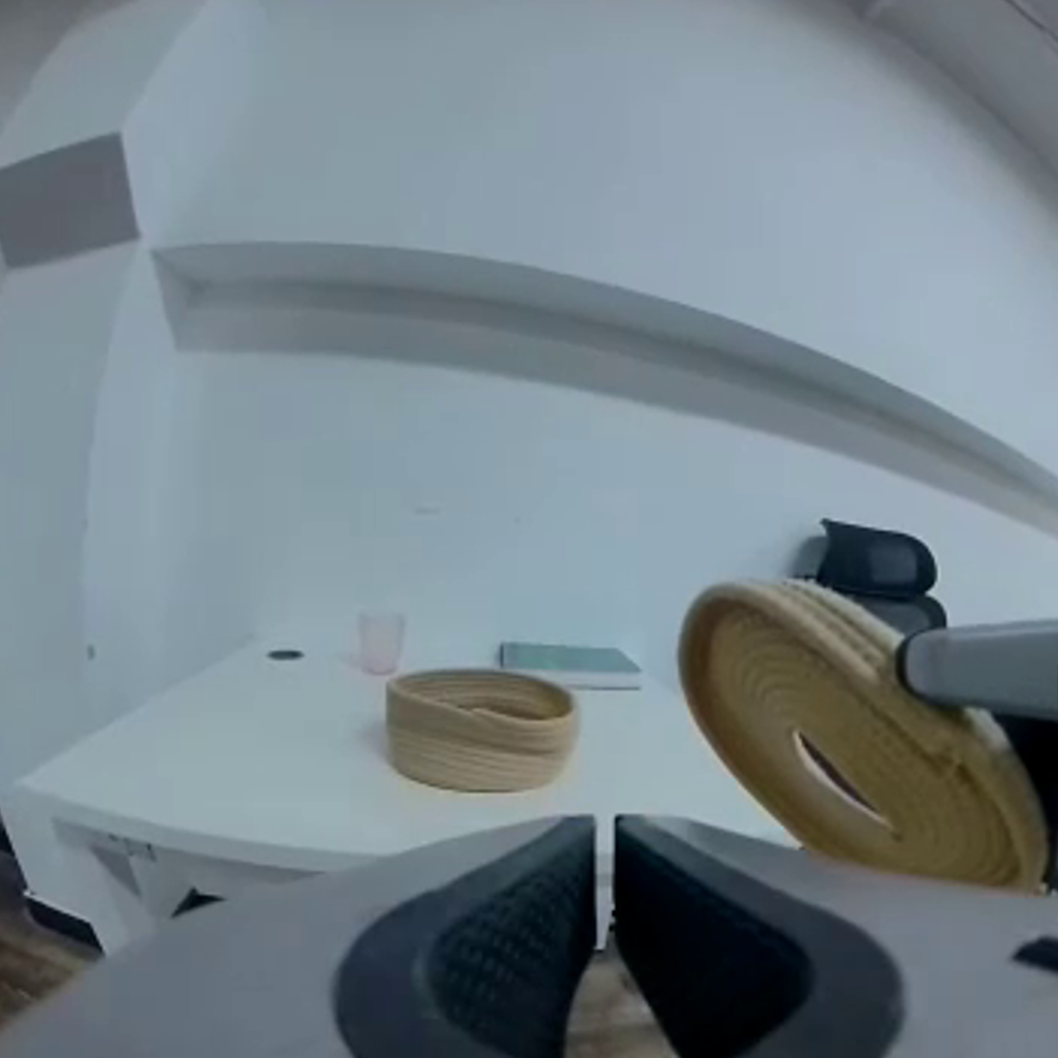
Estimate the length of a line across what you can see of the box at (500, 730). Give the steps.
Real size ≈ 19.6 cm
Edge pixels: (387, 730), (577, 730)
Size in pixels = 577 - 387 = 190 px
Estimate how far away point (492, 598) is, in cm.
89.5
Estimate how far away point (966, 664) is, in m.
0.13
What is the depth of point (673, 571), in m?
0.98
